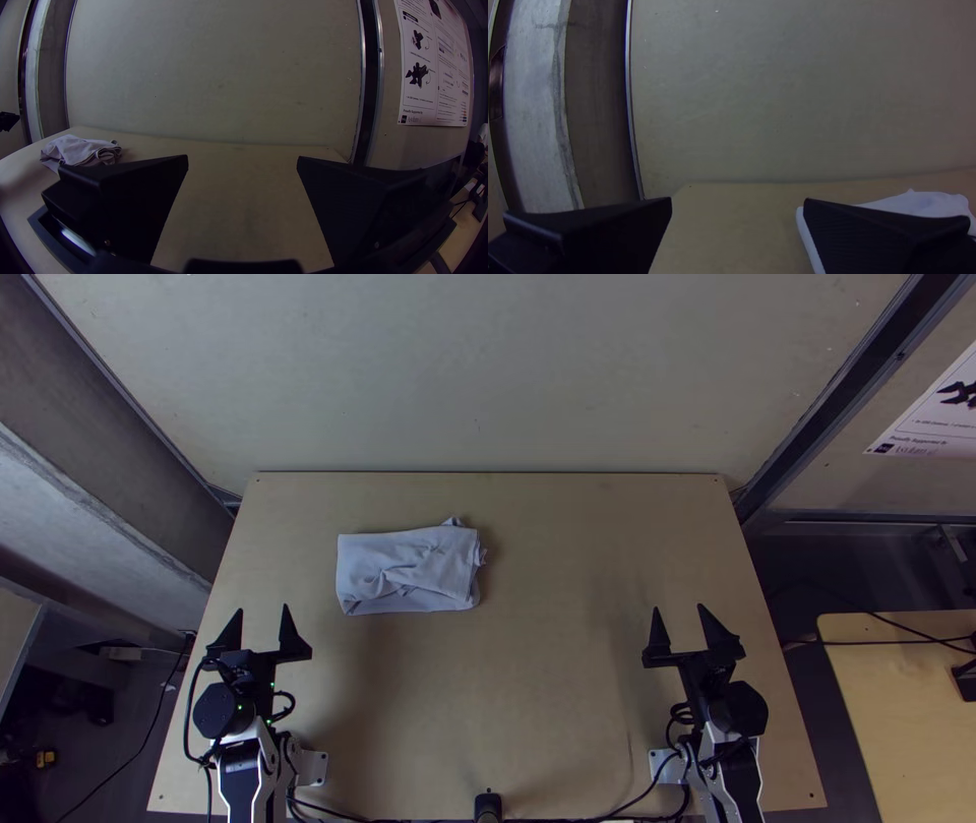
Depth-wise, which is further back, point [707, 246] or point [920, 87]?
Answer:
point [920, 87]
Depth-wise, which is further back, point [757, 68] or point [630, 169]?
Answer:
point [630, 169]
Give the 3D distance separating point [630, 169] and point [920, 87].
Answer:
approximately 91.4cm
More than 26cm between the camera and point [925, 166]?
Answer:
yes
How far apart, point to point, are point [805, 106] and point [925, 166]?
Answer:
approximately 43.6cm
